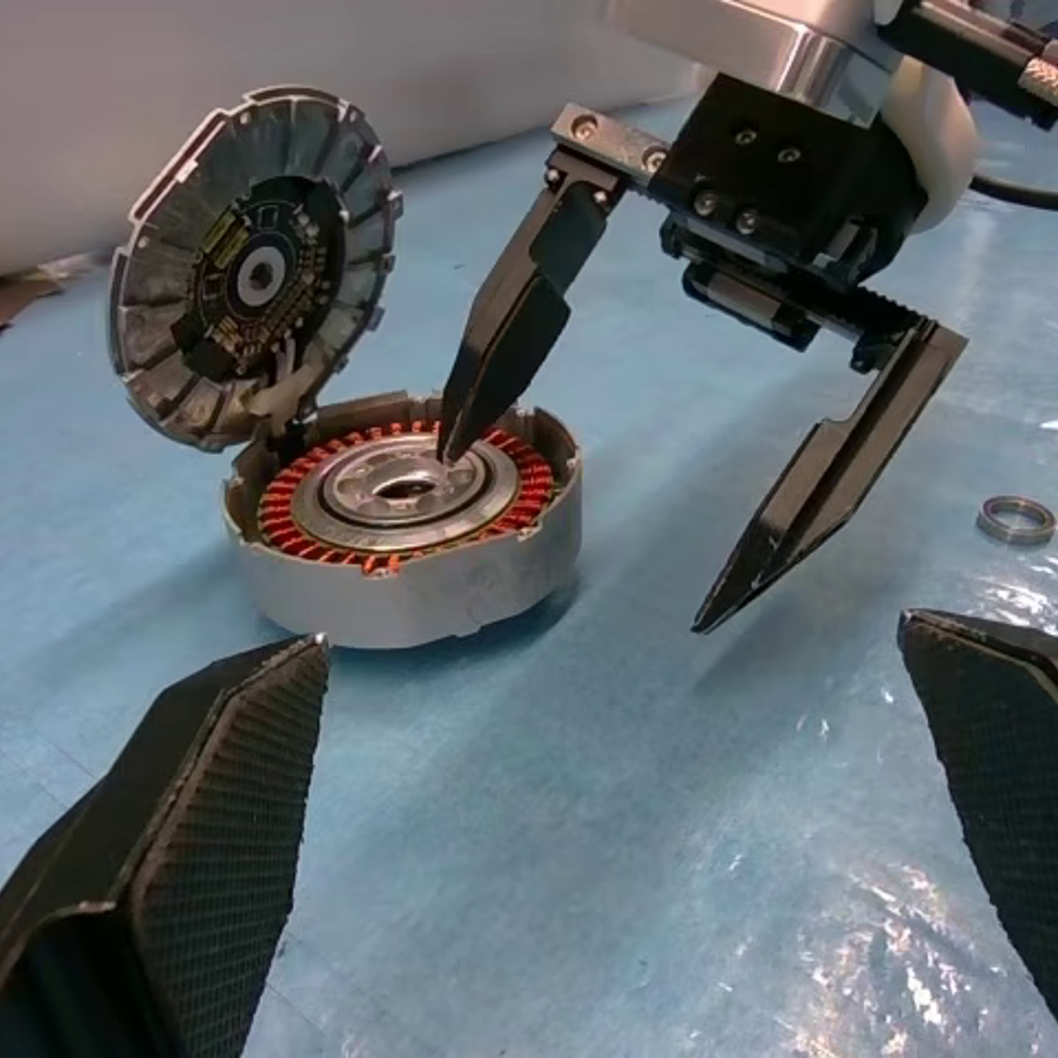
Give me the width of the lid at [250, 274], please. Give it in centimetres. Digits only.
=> 9.0
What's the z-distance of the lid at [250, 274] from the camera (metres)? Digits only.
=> 0.215
